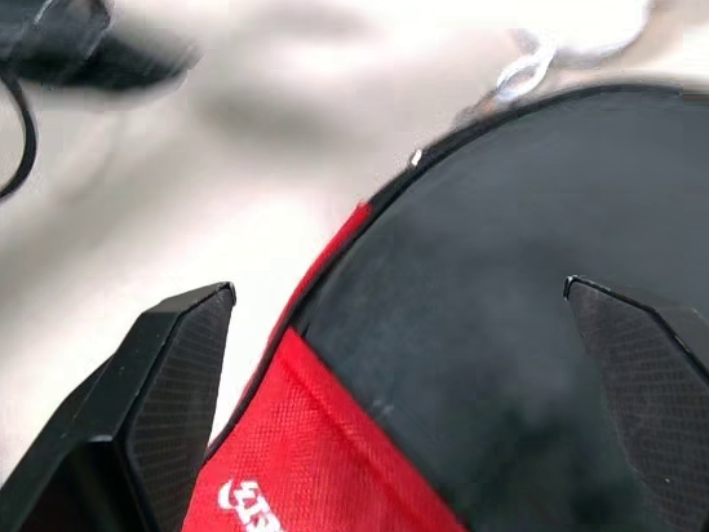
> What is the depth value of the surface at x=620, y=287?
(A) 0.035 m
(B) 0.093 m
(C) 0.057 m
B
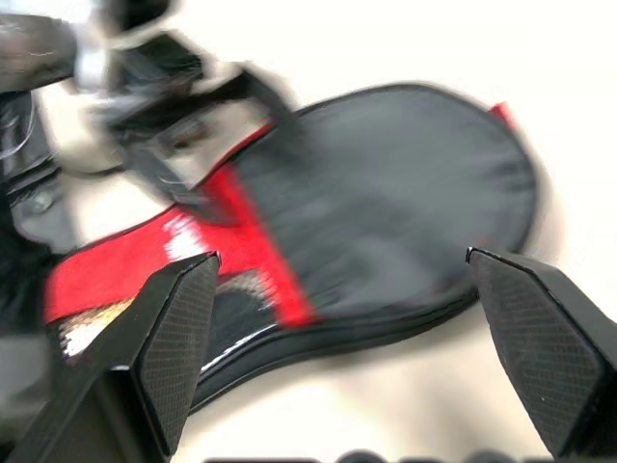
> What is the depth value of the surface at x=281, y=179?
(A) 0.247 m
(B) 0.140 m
A
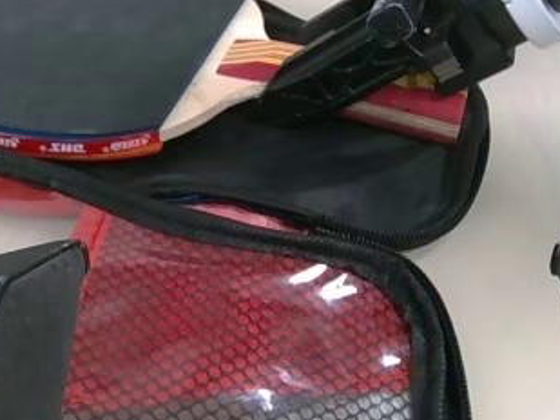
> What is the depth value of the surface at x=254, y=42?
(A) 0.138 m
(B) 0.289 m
B
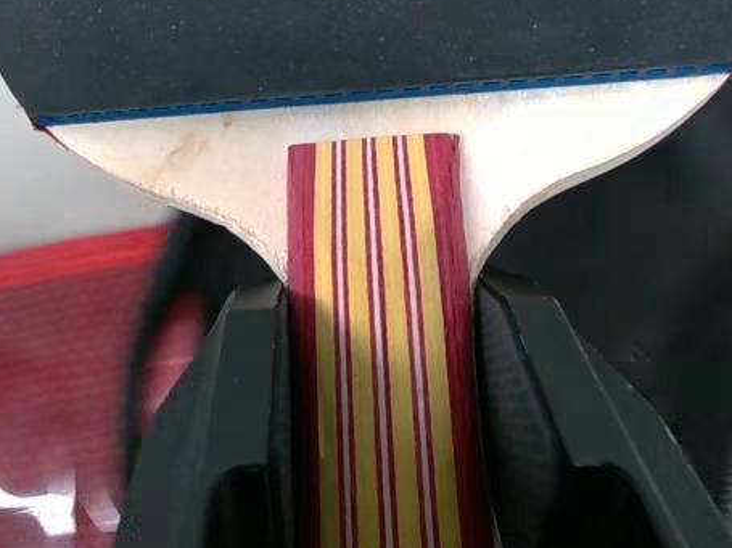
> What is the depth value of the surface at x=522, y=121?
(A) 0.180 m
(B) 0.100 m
B
